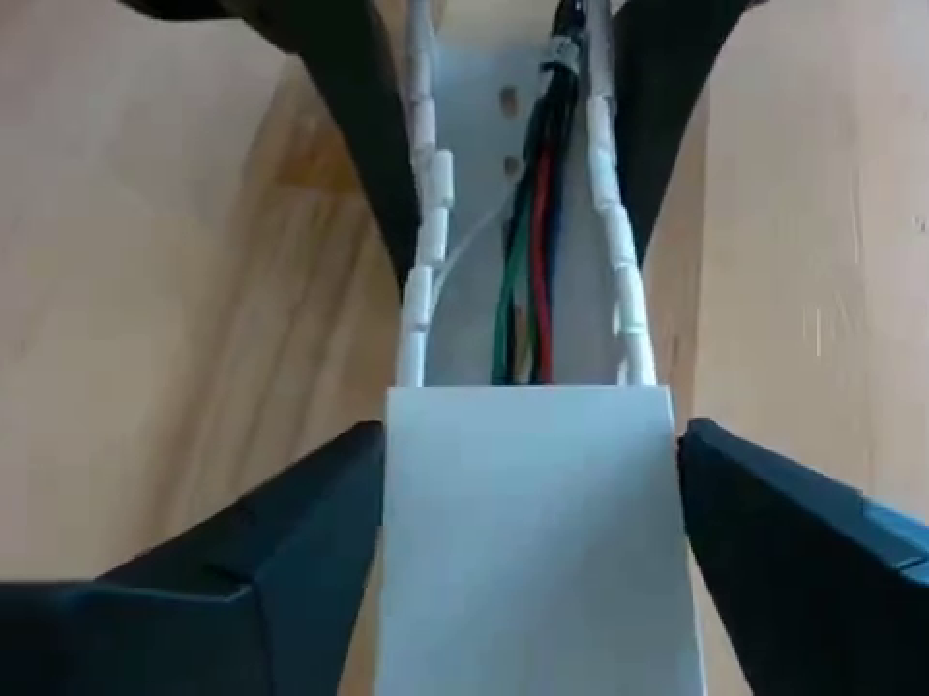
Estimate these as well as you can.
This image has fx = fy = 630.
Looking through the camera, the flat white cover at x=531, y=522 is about 9.5 cm away.
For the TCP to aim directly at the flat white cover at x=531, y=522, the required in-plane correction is 0.4 cm to the left and 0.2 cm down.
